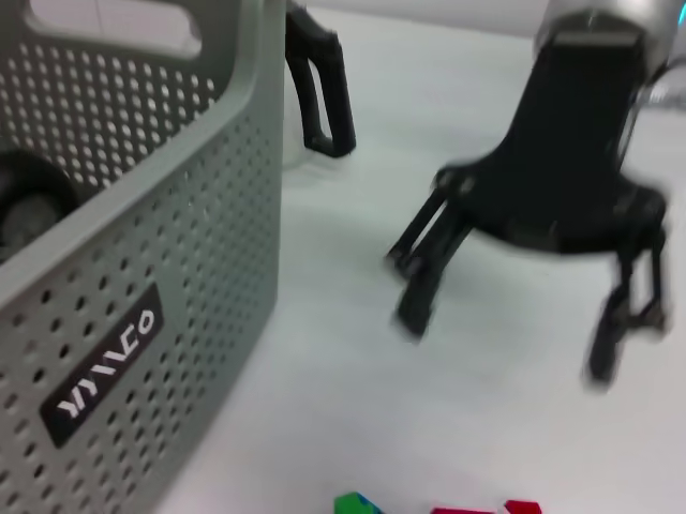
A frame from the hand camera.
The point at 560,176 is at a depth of 11.2in.
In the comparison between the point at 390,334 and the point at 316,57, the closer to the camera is the point at 390,334.
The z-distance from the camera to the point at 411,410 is 12.8in.
